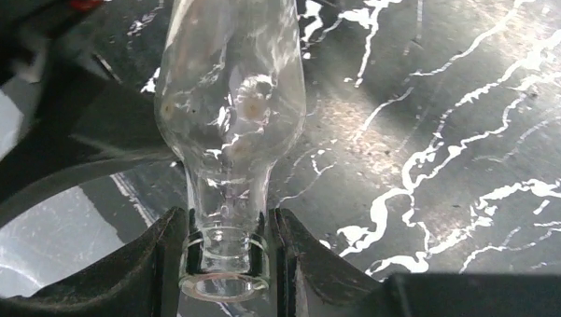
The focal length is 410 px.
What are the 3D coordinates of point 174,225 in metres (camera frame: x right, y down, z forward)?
(-0.033, 0.021, 0.122)

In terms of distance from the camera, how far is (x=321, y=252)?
0.100m

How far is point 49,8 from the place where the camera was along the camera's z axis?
0.457 ft

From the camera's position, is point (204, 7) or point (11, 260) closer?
point (204, 7)

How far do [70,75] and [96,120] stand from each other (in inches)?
0.96

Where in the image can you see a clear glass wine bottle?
(232, 107)

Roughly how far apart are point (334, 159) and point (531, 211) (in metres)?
0.134

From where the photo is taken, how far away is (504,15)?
25.6 cm

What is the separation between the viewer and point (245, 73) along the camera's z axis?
6.01 inches

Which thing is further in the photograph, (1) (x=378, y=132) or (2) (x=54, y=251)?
(2) (x=54, y=251)

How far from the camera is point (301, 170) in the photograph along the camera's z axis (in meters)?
0.328

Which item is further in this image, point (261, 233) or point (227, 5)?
point (227, 5)

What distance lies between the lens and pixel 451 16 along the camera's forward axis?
266 millimetres

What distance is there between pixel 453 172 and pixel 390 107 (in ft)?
0.203

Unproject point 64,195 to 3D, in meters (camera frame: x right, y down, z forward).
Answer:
(-0.244, 0.042, 0.437)

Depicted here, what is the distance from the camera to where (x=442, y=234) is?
0.299 metres

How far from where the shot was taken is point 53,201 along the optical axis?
447 millimetres

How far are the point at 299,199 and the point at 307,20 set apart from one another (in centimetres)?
14.0
